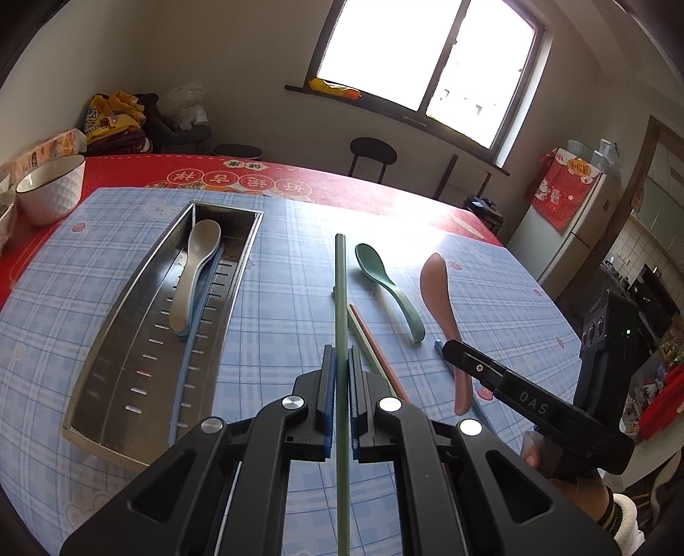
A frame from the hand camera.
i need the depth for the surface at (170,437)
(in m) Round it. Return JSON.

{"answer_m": 0.13}

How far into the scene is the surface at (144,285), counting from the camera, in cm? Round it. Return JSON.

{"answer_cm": 18}

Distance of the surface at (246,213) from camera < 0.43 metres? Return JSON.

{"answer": true}

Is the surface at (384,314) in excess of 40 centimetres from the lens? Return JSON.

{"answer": false}

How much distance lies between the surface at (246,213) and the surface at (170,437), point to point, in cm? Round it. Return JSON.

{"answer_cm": 25}

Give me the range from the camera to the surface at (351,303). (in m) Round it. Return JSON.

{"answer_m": 0.28}

